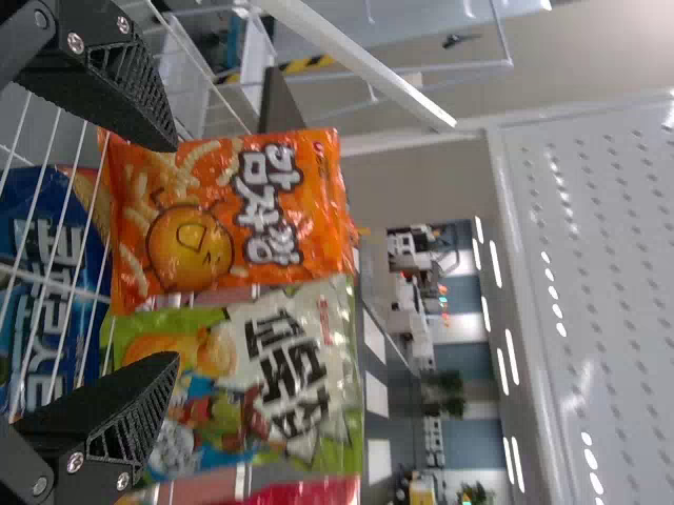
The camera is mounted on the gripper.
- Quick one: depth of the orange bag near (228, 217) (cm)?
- It's roughly 37.2 cm from the lens.
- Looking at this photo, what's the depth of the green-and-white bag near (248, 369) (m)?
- Roughly 0.327 m.
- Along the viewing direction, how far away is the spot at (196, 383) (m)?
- I'd say 0.323 m.
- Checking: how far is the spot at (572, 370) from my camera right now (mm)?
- The camera is 329 mm from the spot at (572, 370).
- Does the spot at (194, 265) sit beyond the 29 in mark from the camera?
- No
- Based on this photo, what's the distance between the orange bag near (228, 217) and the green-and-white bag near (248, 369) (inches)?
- roughly 5.3 in
